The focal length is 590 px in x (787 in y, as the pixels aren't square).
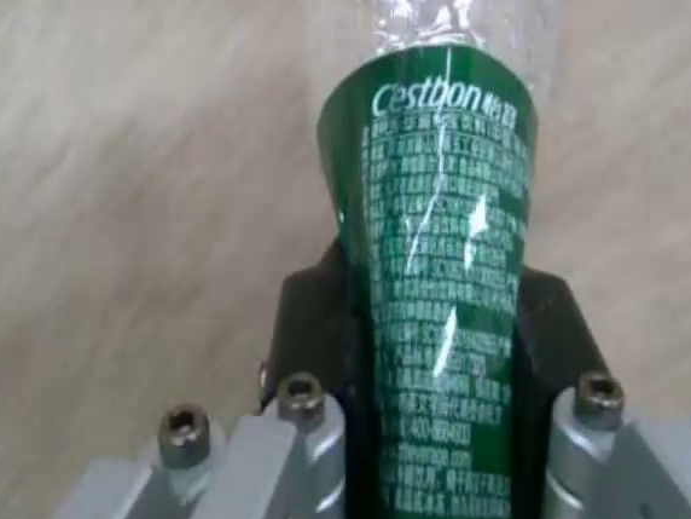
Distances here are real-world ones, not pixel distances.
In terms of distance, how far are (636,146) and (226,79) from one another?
0.480 feet

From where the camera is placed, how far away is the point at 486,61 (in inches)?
4.16

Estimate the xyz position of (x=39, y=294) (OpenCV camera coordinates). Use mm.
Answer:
(-80, 7, 156)

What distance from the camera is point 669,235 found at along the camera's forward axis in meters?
0.209

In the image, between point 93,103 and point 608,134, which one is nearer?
point 93,103

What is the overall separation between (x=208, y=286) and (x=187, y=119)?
38 millimetres

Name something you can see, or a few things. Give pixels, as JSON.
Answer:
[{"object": "bottle", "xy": [440, 295]}]

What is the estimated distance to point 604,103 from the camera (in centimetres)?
21.2

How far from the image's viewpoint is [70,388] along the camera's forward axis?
15.3cm

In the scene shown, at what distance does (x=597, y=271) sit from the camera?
199mm

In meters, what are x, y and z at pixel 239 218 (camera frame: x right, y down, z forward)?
(-0.031, -0.009, 0.172)

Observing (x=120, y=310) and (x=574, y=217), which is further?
(x=574, y=217)

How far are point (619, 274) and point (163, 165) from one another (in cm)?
15.2

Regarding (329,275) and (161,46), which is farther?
(161,46)

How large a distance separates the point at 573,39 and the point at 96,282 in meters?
0.173

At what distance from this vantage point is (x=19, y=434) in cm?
14.9

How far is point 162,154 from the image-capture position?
17.0 centimetres

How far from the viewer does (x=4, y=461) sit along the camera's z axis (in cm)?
14.7
